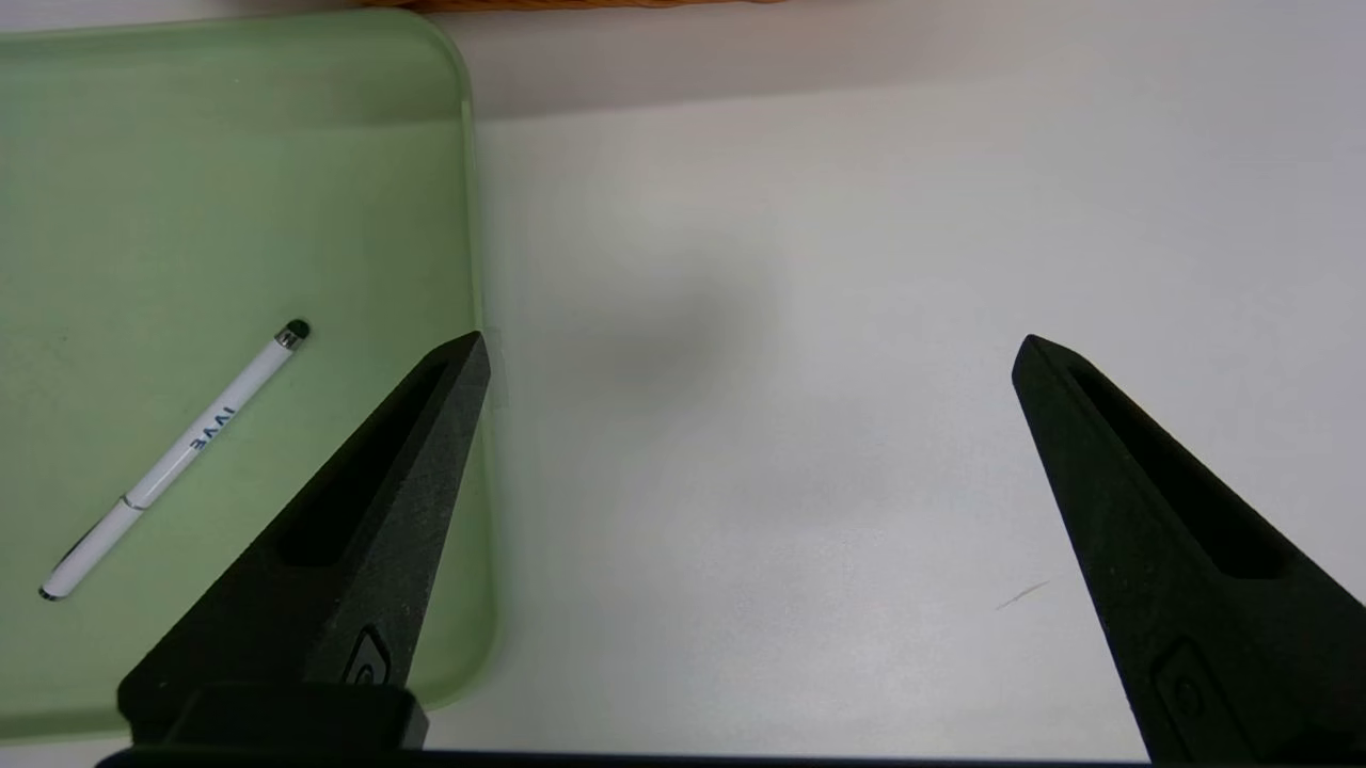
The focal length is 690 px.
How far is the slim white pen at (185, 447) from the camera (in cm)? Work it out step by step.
Real size ≈ 14.1 cm
Endpoints: (44, 599), (303, 321)
Apparent size = √((303 - 44)² + (599 - 321)²) = 380 px
Depth = focal length × real size / apparent size = 690 × 14.1 / 380 = 25.6 cm
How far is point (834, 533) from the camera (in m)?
0.27
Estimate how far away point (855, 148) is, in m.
0.28
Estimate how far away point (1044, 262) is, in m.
0.28
